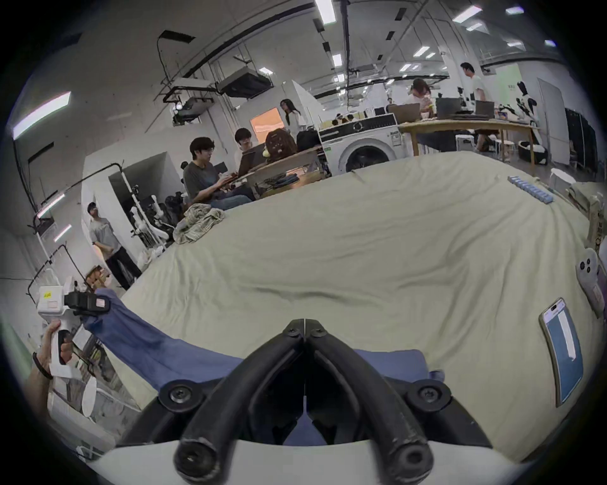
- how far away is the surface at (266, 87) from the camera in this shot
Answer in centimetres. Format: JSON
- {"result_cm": 446}
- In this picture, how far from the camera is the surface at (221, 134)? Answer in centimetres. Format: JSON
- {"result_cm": 507}
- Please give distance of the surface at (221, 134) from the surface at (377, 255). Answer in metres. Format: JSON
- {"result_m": 6.75}
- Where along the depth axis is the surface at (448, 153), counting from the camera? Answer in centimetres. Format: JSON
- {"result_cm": 69}
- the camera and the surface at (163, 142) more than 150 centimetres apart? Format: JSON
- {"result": true}
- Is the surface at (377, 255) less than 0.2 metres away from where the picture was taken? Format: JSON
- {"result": false}
